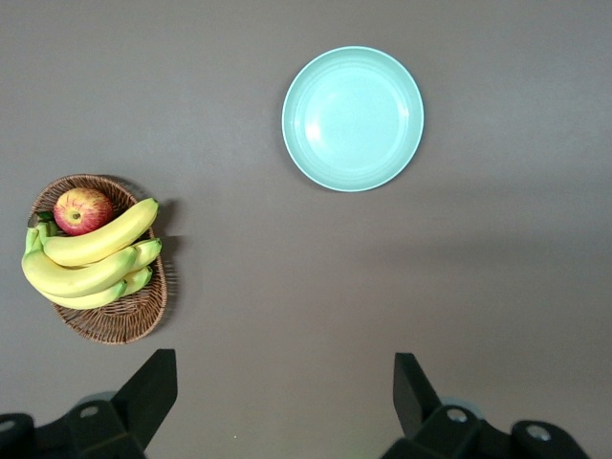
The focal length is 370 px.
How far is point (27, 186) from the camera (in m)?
0.598
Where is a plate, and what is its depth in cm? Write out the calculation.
Pixel: (354, 117)
Edge pixels: (352, 46), (352, 191)
Size in the image = 191 - 46 = 145 px
Real size ~ 19.9 cm
Depth = focal length * real size / size in the image = 370 * 19.9 / 145 = 50.8 cm
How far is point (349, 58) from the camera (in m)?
0.516
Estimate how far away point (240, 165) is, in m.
0.569
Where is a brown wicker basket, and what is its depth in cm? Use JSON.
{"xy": [130, 317], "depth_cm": 62.1}
